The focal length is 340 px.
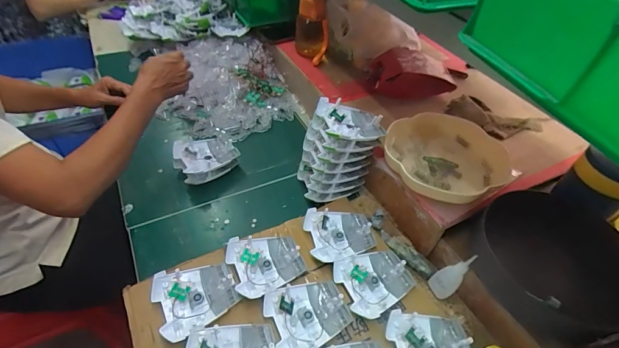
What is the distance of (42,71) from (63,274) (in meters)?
0.747

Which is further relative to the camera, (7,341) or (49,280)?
(7,341)

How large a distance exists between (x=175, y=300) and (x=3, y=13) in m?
1.060

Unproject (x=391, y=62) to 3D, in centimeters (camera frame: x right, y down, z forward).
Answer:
(17.0, -23.1, 70.9)

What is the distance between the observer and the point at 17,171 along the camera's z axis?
0.444 metres

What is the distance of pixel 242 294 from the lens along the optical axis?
0.476 m

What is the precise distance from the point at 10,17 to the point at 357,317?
1234mm

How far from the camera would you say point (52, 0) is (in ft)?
3.076

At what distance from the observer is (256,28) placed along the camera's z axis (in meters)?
0.868

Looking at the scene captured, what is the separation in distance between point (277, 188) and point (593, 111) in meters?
0.492

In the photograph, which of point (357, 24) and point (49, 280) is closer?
point (49, 280)

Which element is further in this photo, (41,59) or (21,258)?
(41,59)

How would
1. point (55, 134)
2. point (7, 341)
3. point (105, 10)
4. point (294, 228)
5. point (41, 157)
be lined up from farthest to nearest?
point (105, 10) > point (55, 134) > point (7, 341) > point (294, 228) > point (41, 157)

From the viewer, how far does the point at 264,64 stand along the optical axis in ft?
2.690

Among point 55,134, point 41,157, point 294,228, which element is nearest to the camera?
point 41,157

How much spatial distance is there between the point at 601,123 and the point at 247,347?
1.416ft

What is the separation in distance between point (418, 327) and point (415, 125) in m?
0.345

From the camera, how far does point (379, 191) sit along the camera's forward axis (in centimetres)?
62.0

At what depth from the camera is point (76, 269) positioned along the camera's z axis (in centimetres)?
63.3

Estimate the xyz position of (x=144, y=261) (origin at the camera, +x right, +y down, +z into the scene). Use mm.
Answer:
(-258, 138, 534)

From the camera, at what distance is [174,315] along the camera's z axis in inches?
18.00

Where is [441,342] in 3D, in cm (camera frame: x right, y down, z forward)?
(17.7, 22.7, 45.8)

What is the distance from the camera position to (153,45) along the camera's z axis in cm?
86.7
